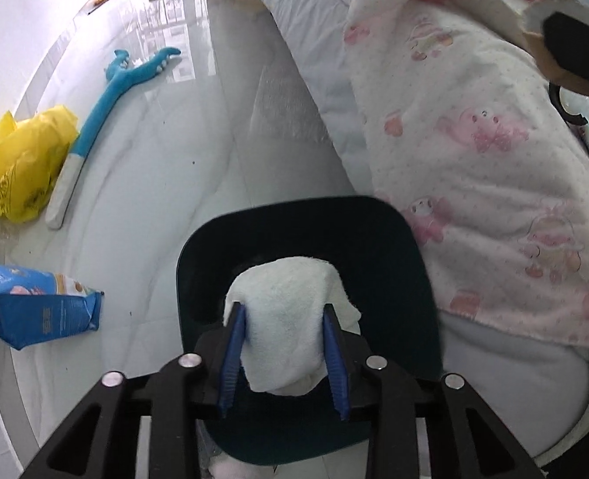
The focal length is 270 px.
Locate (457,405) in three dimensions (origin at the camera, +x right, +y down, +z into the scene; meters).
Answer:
(0.045, 0.045, 0.053)

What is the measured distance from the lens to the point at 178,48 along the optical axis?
668 millimetres

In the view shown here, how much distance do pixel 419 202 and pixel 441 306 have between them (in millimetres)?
102

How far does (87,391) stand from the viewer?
35.8 centimetres

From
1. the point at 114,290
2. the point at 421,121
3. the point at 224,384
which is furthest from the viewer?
the point at 114,290

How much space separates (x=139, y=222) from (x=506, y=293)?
23.26 inches

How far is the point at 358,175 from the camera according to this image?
1.141 feet

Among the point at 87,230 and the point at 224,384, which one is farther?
the point at 87,230

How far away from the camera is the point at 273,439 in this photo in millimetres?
190

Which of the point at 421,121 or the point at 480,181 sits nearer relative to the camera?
the point at 480,181

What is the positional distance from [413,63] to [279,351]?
26.7cm

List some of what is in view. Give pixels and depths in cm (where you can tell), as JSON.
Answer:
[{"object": "pale glossy floor", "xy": [180, 180], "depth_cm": 52.7}, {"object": "blue snack packet", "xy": [23, 302]}, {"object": "crumpled white tissue", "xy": [289, 320], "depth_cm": 12.2}, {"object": "dark bin", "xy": [407, 259], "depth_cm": 25.4}, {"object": "yellow plastic bag", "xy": [23, 167]}]

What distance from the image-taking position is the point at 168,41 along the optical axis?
678 millimetres

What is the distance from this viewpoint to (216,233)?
8.92 inches

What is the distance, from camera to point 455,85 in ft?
0.564

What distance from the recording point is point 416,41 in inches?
7.43

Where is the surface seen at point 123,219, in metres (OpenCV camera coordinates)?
(-0.359, -0.043, 0.482)

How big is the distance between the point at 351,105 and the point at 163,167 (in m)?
0.424
